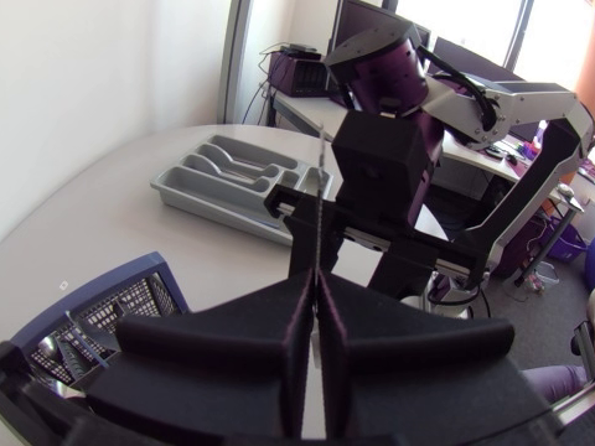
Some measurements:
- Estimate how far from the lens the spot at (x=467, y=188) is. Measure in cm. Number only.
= 215.9
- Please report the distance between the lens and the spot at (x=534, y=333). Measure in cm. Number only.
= 121.5
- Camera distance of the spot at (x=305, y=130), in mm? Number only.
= 1169
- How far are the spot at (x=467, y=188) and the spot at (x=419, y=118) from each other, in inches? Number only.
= 96.2
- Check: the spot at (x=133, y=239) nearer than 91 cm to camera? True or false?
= true
